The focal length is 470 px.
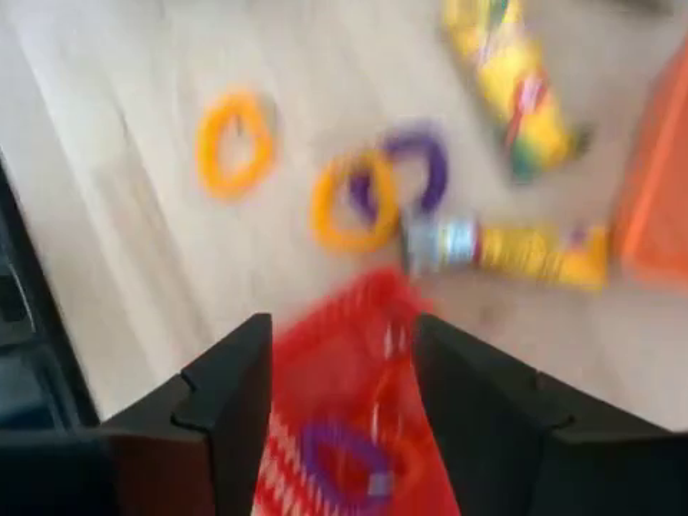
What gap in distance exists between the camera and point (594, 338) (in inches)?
9.35

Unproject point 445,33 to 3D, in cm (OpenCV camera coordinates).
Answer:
(5.2, -11.6, 24.3)

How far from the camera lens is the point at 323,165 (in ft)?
0.831

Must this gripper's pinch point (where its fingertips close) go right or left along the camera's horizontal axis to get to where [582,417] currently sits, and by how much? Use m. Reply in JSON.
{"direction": "right", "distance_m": 0.030}

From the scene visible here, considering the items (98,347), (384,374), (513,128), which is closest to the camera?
(513,128)

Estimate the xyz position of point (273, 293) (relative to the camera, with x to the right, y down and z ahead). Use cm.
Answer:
(-4.0, 2.0, 25.9)

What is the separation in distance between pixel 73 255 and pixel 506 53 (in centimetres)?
26.6

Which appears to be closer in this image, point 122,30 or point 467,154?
point 467,154

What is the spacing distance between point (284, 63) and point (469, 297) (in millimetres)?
161

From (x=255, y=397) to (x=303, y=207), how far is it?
0.181m

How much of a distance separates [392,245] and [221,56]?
145mm

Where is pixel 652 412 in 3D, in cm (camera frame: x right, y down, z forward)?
(14.7, 7.4, 23.5)

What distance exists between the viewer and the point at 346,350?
0.251m

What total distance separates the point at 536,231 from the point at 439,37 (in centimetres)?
11.0

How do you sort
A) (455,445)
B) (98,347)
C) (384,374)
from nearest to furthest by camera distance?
(455,445), (384,374), (98,347)

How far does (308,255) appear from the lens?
0.255 metres

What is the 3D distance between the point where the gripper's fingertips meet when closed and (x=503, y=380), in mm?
42

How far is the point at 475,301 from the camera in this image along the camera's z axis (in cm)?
24.4

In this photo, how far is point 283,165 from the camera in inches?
10.09

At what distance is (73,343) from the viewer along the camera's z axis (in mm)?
277

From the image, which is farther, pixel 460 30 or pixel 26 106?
pixel 26 106

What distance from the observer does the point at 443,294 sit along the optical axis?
0.809 ft

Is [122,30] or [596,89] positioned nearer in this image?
[596,89]

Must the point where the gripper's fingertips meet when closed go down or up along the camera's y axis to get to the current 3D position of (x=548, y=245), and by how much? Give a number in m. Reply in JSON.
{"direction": "up", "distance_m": 0.023}

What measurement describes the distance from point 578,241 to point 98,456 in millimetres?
235

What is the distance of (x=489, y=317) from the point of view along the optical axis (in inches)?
9.59

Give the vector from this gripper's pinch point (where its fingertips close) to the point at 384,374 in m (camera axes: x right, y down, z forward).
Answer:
(0.020, 0.044, 0.137)
